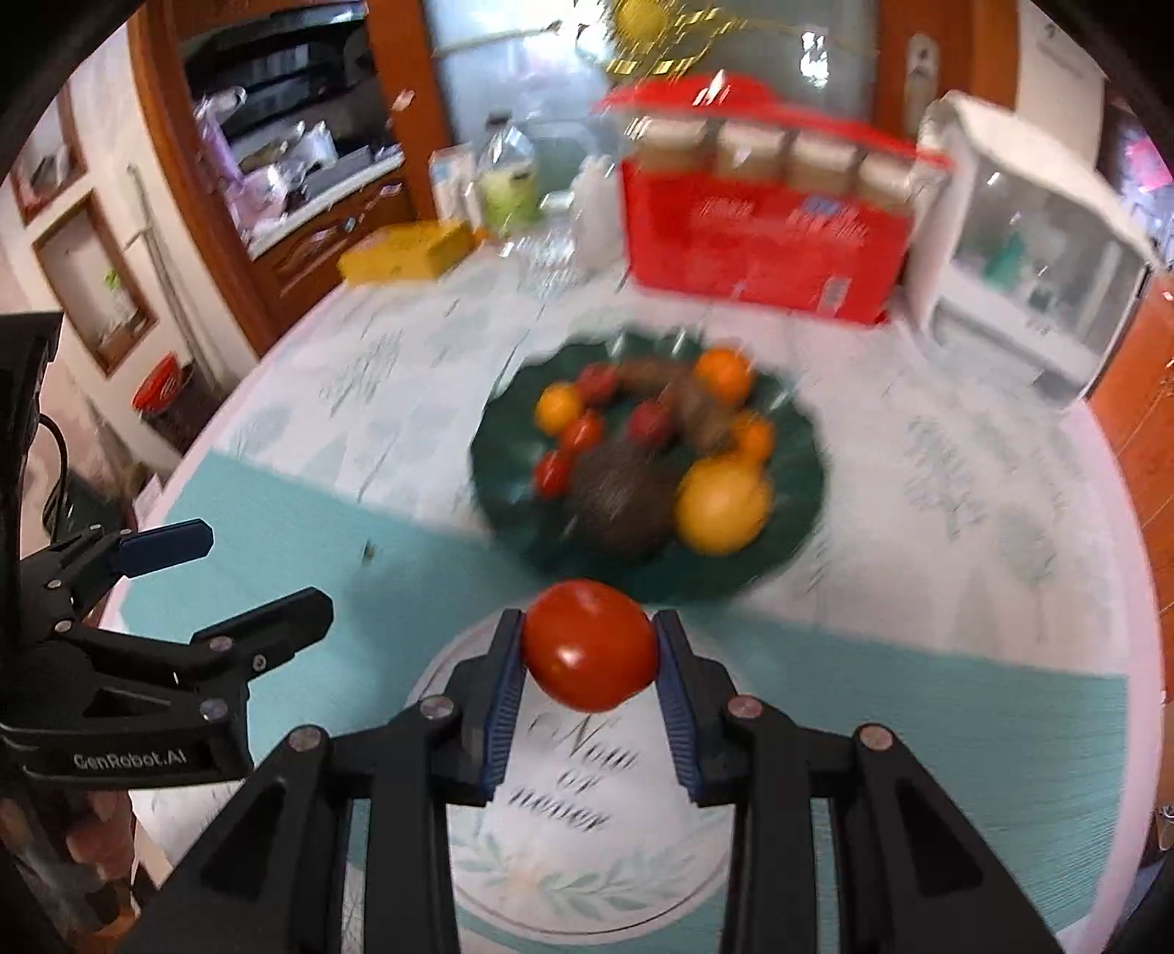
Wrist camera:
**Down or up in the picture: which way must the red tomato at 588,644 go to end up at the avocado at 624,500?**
up

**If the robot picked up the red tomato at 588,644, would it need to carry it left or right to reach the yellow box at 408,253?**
left

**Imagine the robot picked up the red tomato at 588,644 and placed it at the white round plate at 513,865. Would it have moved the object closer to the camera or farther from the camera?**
farther

